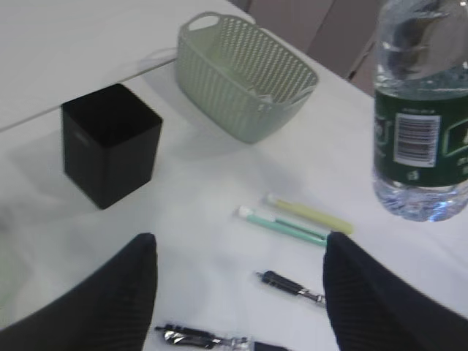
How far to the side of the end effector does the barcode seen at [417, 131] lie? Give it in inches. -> Approximately 4.2 inches to the right.
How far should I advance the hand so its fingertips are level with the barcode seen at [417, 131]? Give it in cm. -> About 10.8 centimeters along the axis.
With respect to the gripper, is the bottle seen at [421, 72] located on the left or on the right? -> Going by the photo, right.
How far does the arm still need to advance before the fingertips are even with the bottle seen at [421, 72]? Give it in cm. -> Looks like 10.7 centimeters.
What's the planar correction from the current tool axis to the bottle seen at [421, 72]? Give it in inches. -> Move 4.0 inches to the right and 1.9 inches up.
